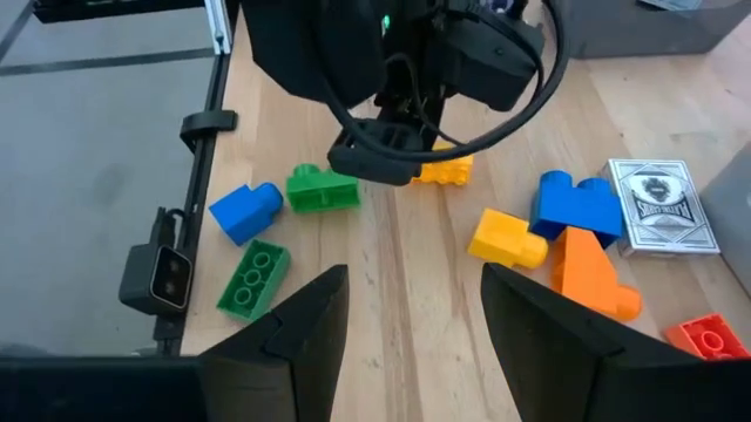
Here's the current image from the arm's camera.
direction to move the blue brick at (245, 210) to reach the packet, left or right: right
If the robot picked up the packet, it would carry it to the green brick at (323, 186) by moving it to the left in the frame.
